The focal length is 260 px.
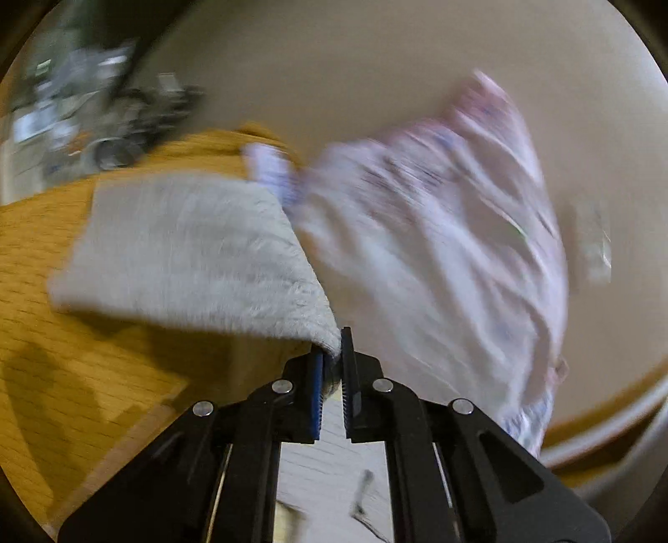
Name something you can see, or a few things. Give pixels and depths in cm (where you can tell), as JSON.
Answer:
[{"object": "grey clutter", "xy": [96, 121]}, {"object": "mustard-yellow bedspread", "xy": [50, 334]}, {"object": "pale floral pillow", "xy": [439, 251], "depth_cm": 24.2}, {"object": "plain beige wall", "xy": [376, 63], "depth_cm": 29.1}]

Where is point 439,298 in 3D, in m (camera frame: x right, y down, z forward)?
(0.107, 0.028, 0.244)

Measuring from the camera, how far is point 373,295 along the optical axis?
0.254 meters

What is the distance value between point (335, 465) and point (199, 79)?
0.697 metres

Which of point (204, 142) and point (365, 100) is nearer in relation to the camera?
point (204, 142)

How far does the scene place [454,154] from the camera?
24.4cm

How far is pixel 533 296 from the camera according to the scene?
0.796ft

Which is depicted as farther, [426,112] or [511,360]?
[426,112]

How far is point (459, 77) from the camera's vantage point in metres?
0.263

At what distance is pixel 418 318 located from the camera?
0.250 m

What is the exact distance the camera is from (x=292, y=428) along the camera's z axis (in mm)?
63

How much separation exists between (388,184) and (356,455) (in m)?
0.329

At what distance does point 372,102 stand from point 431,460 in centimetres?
39.0

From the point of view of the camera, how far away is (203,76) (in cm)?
36.8

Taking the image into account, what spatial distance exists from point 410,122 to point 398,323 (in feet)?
0.870

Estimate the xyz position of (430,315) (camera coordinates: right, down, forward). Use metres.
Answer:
(0.099, 0.045, 0.248)

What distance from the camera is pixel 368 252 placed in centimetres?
25.0

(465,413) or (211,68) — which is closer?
(465,413)
